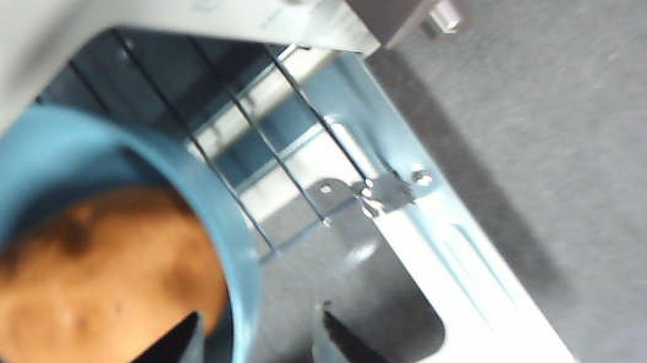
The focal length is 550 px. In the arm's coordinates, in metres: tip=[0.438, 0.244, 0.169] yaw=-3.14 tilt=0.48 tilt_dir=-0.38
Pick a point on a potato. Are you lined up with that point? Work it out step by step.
Potato: pixel (97, 301)
Going straight down, the gripper lands at: (377, 235)
Offset right in the image ~ -0.057 m
Offset up in the image ~ -0.006 m
Image right, in the arm's axes = (cos(yaw), sin(yaw)) = (cos(-3.14), sin(-3.14)) = (-1.000, -0.002)
Image up, in the arm's axes = (-sin(yaw), cos(yaw)) = (0.002, -1.000)
Move = offset right * image right + offset up * image up = -0.057 * (-1.000, -0.002) + (-0.006) * (0.002, -1.000) = (0.057, 0.006) m
Goal = tip + move = (0.438, 0.244) + (0.057, 0.006) = (0.495, 0.250) m
Length of the move = sqrt(0.057**2 + 0.006**2) = 0.057 m
Lined up (within 0.02 m)? 0.057 >= 0.02, so no
